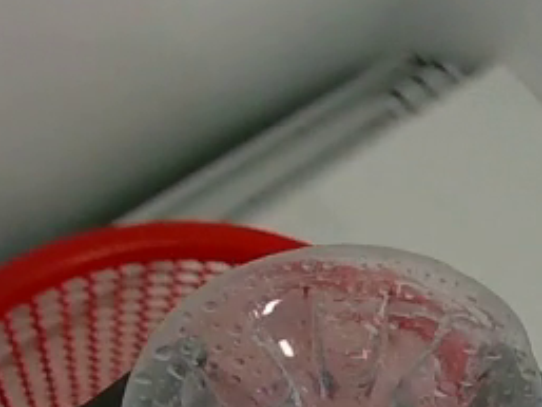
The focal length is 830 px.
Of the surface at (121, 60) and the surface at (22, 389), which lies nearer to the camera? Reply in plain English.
It looks like the surface at (22, 389) is nearer.
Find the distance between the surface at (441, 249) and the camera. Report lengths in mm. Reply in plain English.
The depth is 653 millimetres.
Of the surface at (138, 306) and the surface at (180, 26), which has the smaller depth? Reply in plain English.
The surface at (138, 306), it seems.
